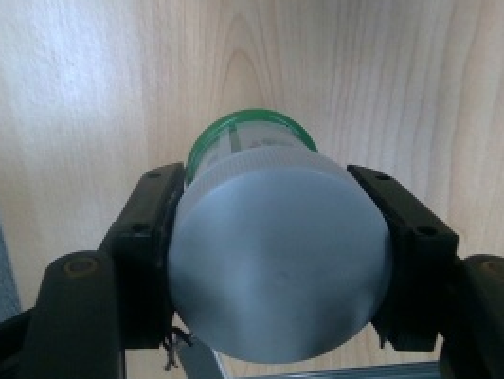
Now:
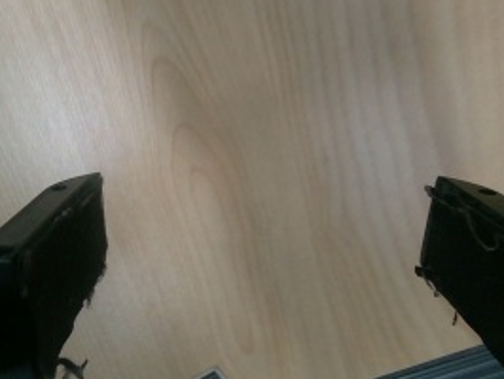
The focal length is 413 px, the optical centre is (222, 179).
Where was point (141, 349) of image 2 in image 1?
hidden
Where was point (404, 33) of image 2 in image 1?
[454, 84]
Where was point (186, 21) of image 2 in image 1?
[273, 24]
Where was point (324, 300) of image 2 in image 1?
hidden
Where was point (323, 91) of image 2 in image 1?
[370, 117]
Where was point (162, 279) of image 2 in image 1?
hidden
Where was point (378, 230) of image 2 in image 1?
hidden
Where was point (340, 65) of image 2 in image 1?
[392, 98]
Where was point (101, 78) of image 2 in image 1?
[183, 54]
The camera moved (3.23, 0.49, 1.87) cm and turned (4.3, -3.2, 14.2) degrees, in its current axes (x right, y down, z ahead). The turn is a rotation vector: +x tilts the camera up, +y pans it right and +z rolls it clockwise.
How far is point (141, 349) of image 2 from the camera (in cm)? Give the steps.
In image 1: hidden, so can't triangulate
Depth ≈ 21.0 cm
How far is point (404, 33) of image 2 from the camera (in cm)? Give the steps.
In image 1: (454, 84)
Lens distortion: small
With the camera's turn undone = (454, 84) rotated by (-4.3, 3.2, -14.2) degrees = (453, 56)
Parallax in x = 453 - 404 = 49 px
Pixels from centre = 453 - 222 = 231 px
Depth = (focal length · move right - pixels from centre · move ahead) / parallax = (413 · 3.23 - 231 · 1.87) / 49 = (1333.99 - 431.97) / 49 = 902.02 / 49 = 18.4 cm
